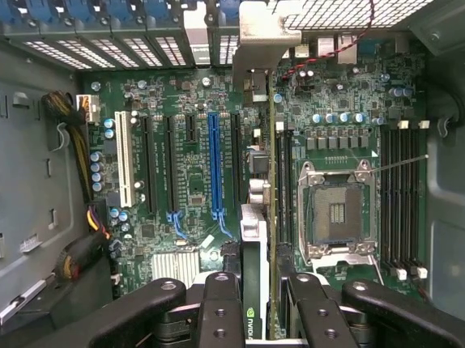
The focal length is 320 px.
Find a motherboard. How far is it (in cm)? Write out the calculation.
Location: (181, 143)
Edge pixels: (94, 191), (425, 166)
Span in pixels = √((425 − 94)² + (191 − 166)²) = 332 px
Real span ≈ 31.6 cm
Distance = focal length × real span / span in pixels = 320 × 31.6 / 332 = 30.5 cm
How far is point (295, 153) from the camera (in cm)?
30.3
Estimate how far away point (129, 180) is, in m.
0.283
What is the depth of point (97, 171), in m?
0.290
